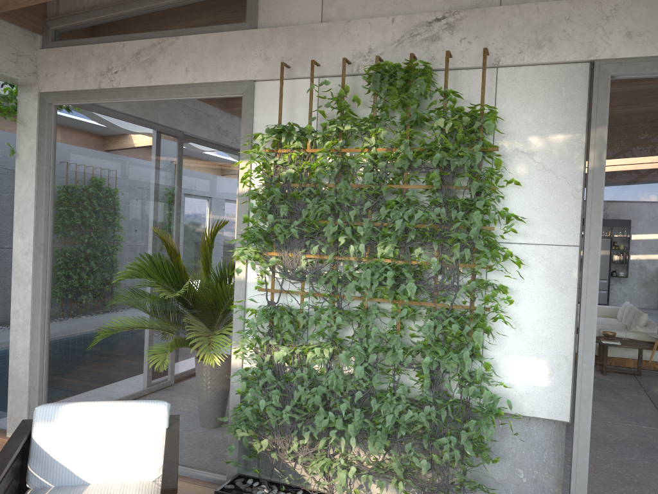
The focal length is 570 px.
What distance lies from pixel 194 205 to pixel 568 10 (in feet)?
8.32

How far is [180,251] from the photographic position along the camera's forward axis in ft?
12.9

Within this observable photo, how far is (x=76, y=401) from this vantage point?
426 centimetres

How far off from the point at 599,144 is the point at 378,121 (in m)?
1.16

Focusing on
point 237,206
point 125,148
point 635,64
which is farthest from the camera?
point 125,148

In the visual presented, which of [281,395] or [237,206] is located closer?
[281,395]

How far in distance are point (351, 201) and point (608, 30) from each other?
160 centimetres

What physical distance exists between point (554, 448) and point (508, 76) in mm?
2053

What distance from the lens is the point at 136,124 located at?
405cm

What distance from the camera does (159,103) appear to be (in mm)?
3975

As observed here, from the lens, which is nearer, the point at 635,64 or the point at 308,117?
the point at 635,64

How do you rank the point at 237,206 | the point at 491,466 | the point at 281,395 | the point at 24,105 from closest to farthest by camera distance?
the point at 491,466, the point at 281,395, the point at 237,206, the point at 24,105

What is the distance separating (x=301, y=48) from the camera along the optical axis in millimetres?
3532

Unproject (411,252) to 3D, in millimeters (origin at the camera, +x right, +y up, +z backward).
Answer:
(480, -32, -3313)

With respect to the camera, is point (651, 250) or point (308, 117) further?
point (308, 117)

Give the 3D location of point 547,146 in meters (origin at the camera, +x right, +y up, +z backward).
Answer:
(1.18, 0.54, -3.07)

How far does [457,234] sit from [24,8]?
3.53 meters

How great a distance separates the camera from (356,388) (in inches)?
125

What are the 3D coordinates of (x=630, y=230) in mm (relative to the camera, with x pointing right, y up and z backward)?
(1559, 85, -2946)

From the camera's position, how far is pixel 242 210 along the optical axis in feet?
12.1

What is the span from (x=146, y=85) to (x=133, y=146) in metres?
0.44

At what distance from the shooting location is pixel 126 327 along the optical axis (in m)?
4.09

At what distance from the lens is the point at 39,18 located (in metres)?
4.27
